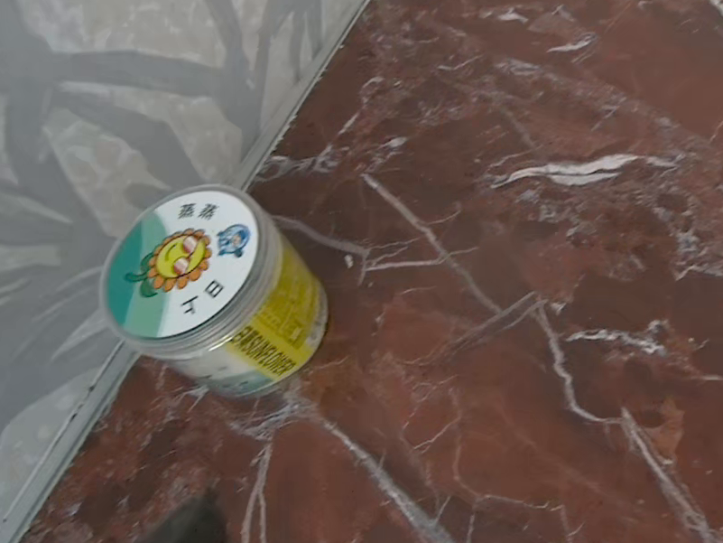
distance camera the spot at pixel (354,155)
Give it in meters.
0.446 meters
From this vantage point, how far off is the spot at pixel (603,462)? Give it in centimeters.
30.7 centimeters
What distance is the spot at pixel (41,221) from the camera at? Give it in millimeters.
426 millimeters
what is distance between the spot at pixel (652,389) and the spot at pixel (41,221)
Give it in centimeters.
36.9 centimeters
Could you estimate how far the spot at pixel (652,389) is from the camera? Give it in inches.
12.2 inches
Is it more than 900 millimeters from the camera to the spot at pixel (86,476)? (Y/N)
N
